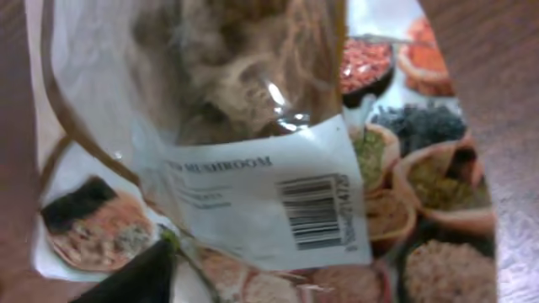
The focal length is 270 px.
Please give the three-axis offset from the jaws to the mushroom bag located at (253,194). (in cm) Leave out the unit. Use signs: + is right and down and forward.

[-0.3, -3.8, -2.2]

